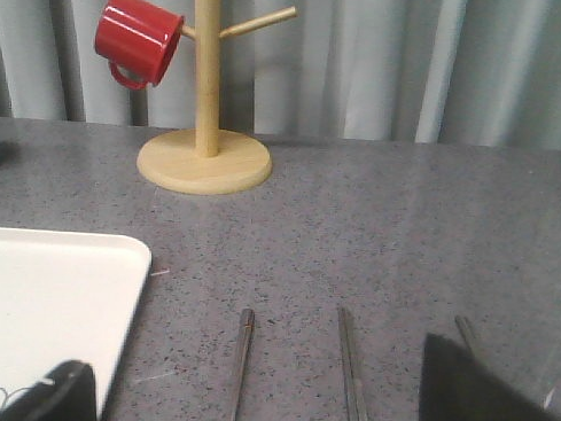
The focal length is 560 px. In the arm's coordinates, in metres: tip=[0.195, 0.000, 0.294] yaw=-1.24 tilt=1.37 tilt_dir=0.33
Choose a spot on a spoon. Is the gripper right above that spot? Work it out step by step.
Spoon: pixel (467, 334)
Spot straight below the gripper: below the picture
Offset right in the picture ≈ 0.151 m
Offset up in the picture ≈ 0.235 m
Picture right, in the arm's axes = (cos(yaw), sin(yaw)) = (cos(-1.24), sin(-1.24)) = (0.325, -0.946)
Picture up, in the arm's axes = (-sin(yaw), cos(yaw)) = (0.946, 0.325)
Move = offset right × picture right + offset up × picture up = 0.151 × (0.325, -0.946) + 0.235 × (0.946, 0.325) = (0.271, -0.066) m
Target = tip + move = (0.195, 0.000) + (0.271, -0.066) = (0.466, -0.066) m
Length of the move = √(0.271² + (-0.066)²) = 0.279 m
Lined up (within 0.02 m)? 0.279 ≥ 0.02, so no
